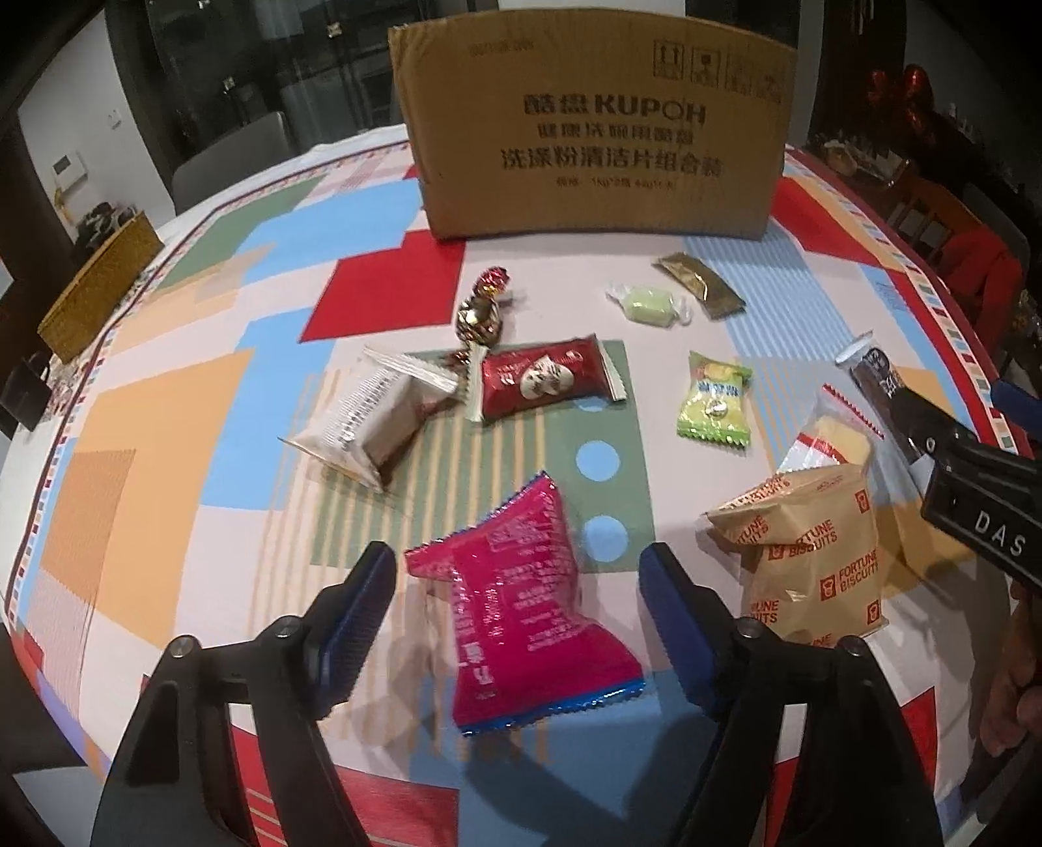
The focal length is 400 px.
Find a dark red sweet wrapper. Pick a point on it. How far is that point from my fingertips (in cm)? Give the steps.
Where the fingertips would meet: at (515, 547), depth ≈ 13.1 cm
Dark red sweet wrapper: at (540, 374), depth ≈ 15.3 cm
Ahead = object depth - fingertip depth = 15.3 - 13.1 = 2.2 cm
Right of the fingertips ≈ 1.0 cm
Down from the fingertips ≈ -6.1 cm
Distance = √(ahead² + right² + down²) = √(2.2² + 1.0² + (-6.1)²) = 6.6 cm
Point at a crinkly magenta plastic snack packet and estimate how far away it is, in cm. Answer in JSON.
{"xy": [533, 657], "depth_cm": 9.5}
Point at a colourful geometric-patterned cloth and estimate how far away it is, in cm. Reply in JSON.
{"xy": [175, 516], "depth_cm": 15.6}
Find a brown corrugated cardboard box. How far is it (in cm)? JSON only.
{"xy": [544, 118], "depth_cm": 16.4}
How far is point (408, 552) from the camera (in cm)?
12.7
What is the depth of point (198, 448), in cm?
17.7
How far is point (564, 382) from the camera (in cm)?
15.5
